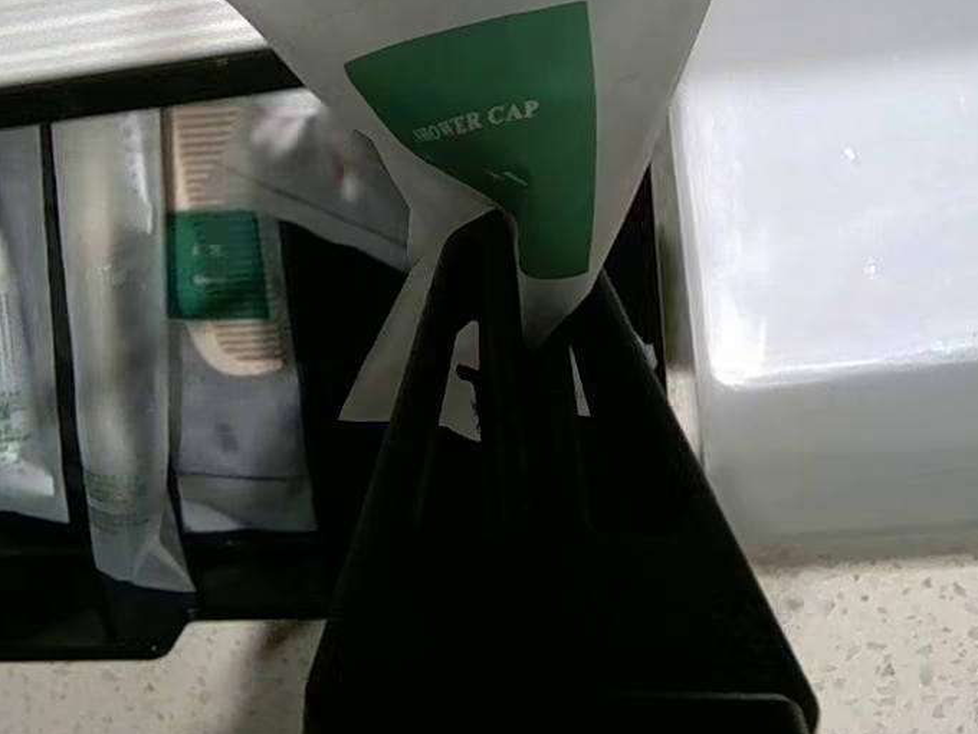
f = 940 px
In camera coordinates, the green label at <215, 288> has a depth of 23.3 centimetres.
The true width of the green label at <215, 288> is 2.4 centimetres.
